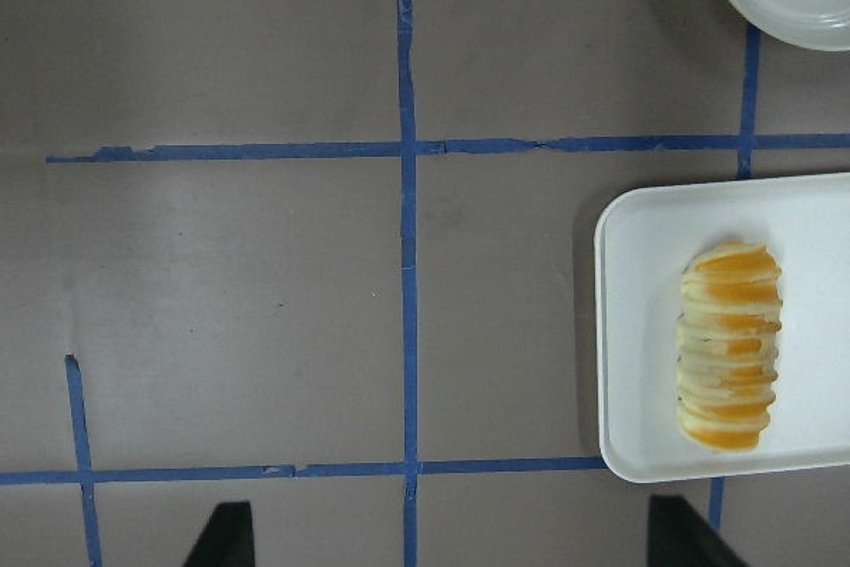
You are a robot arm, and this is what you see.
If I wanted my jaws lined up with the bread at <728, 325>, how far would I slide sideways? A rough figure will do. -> Right: 21 cm
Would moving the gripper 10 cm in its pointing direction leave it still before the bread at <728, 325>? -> Yes
